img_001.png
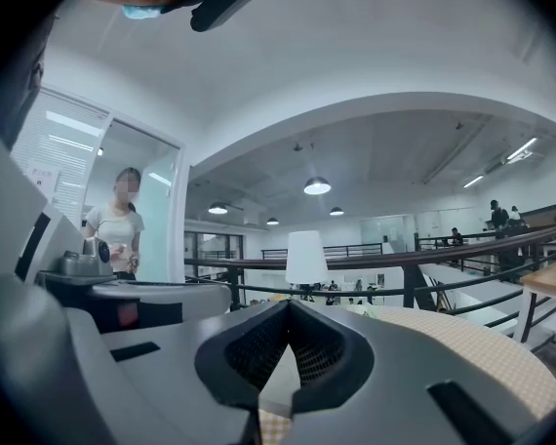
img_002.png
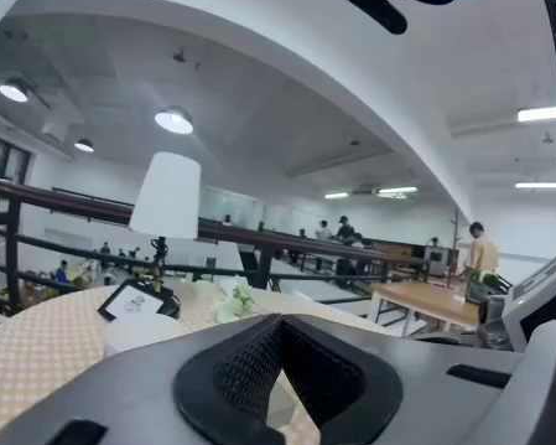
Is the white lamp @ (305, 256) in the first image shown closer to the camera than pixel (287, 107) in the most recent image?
yes

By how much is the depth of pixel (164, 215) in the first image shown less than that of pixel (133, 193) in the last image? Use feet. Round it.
9ft

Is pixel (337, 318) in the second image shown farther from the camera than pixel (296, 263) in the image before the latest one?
yes

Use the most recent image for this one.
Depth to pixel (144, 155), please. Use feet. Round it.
13ft

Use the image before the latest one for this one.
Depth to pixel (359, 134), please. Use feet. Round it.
8ft

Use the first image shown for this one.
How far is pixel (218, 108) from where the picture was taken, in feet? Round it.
6ft

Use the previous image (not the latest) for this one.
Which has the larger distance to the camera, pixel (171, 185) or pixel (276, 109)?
pixel (171, 185)

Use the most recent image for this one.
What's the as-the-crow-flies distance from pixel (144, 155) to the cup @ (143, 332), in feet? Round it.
18ft

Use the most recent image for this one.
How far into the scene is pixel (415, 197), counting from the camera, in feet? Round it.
16ft

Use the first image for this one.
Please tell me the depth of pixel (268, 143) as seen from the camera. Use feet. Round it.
5ft

